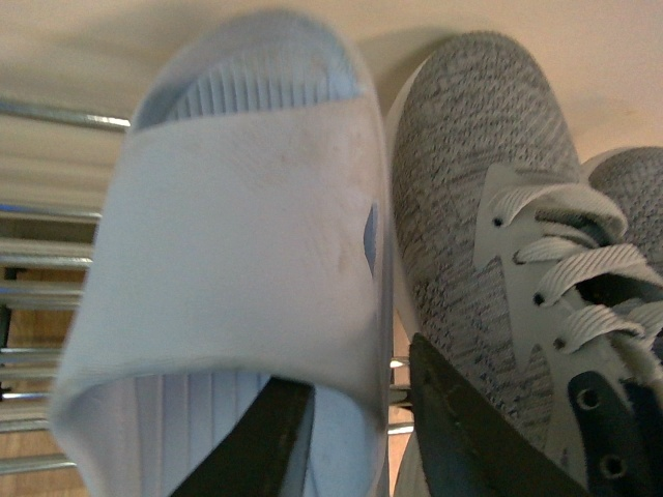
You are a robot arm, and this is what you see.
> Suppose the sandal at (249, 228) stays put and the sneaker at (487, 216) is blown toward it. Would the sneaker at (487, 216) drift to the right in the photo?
no
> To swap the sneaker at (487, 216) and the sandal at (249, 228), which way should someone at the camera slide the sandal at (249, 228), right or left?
right
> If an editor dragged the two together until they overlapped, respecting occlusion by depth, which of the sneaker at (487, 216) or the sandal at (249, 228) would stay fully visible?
the sandal
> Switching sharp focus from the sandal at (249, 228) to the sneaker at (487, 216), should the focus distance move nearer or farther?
farther
